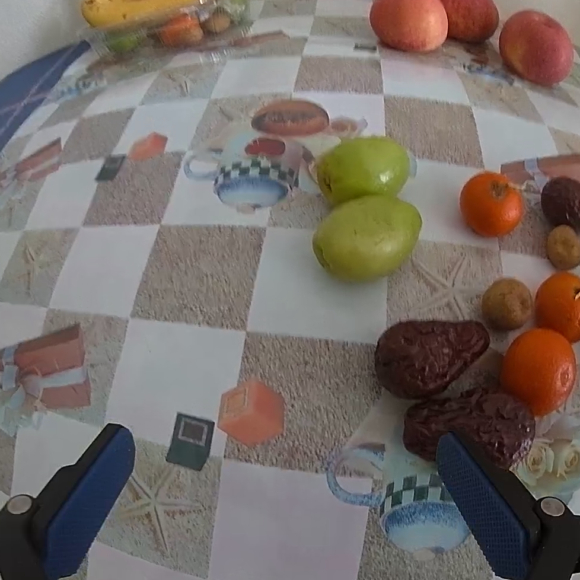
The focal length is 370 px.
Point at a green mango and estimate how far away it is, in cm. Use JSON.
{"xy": [363, 241], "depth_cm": 14.4}
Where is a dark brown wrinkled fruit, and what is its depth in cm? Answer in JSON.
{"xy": [567, 203], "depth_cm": 14.8}
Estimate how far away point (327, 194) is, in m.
0.17
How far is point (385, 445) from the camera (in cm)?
14.3
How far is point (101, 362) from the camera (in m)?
0.17
